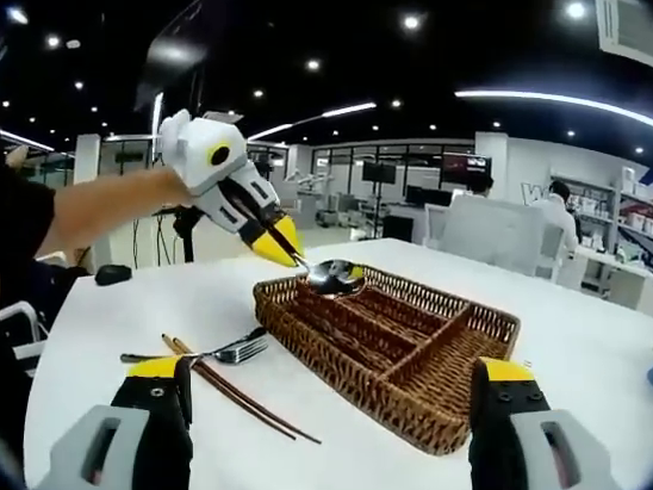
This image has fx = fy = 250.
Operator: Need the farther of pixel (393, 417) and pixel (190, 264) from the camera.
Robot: Pixel (190, 264).
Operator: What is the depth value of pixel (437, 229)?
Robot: 1973 millimeters.
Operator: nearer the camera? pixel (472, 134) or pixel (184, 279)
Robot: Pixel (184, 279).
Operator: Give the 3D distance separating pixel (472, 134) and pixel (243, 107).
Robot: 4857 millimeters.
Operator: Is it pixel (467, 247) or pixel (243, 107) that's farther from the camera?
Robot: Pixel (243, 107).
